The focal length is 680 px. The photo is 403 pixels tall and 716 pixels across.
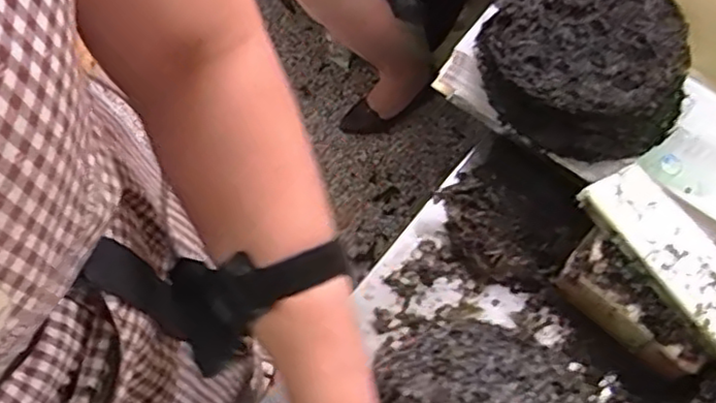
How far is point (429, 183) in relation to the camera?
140.2cm

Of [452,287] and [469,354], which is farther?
[452,287]

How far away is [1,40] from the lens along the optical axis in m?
0.185

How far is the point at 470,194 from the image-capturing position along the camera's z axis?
2.370 ft

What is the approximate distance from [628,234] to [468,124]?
81.4 cm

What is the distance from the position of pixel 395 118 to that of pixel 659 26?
0.805 m

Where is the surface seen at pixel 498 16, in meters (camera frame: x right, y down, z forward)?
(0.142, -0.188, 0.696)

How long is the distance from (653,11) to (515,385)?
0.395 m

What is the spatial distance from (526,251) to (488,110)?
15.0cm

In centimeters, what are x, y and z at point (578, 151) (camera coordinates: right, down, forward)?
(21.6, -5.0, 68.6)

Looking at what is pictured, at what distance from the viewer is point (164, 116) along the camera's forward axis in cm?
35.7

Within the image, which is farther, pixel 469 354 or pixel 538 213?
pixel 538 213

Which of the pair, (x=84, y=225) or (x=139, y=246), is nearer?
(x=84, y=225)

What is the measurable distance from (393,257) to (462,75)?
206mm

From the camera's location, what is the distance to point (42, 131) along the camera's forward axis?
0.677 ft

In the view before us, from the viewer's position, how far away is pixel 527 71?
67.0cm

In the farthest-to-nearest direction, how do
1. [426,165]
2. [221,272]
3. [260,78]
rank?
[426,165], [221,272], [260,78]

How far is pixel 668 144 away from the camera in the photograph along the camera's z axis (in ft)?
2.304

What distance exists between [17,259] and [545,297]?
56.7 centimetres

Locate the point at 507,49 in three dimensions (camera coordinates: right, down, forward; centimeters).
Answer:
(14.6, -15.0, 67.7)

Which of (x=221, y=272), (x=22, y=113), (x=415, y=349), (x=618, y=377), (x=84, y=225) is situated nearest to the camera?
(x=22, y=113)

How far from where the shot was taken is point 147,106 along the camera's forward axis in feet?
1.190

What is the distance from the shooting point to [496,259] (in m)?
0.691
